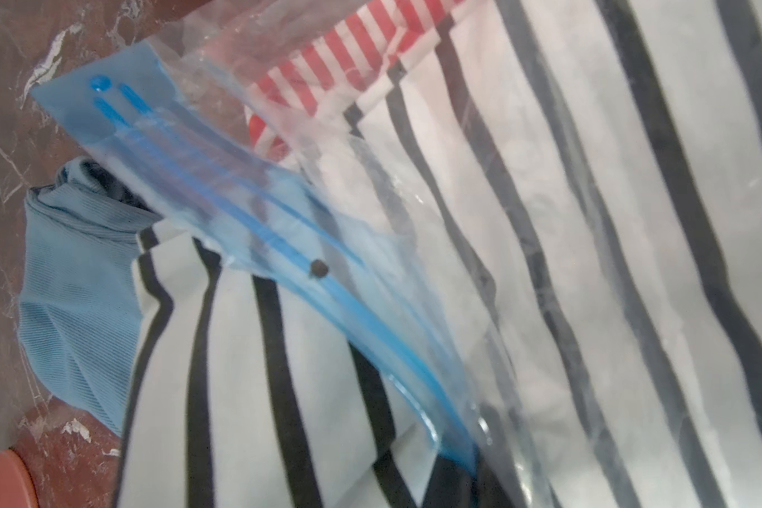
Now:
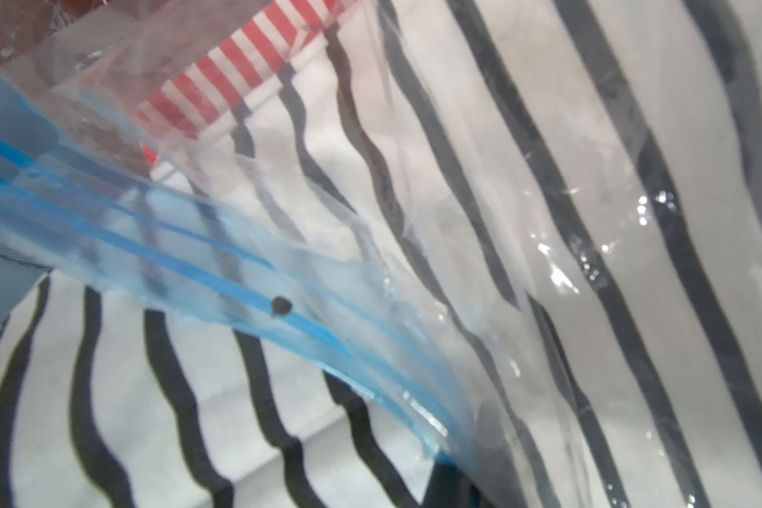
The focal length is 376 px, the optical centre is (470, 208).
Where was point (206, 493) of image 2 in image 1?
[282, 469]
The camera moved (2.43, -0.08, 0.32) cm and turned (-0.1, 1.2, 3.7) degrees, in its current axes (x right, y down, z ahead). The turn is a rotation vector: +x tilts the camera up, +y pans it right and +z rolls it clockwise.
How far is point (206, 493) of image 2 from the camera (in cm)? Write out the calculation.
Same point in image 1: (282, 469)
Lens distortion: small, but non-square pixels can throw off triangulation
Estimated depth ≈ 11.8 cm
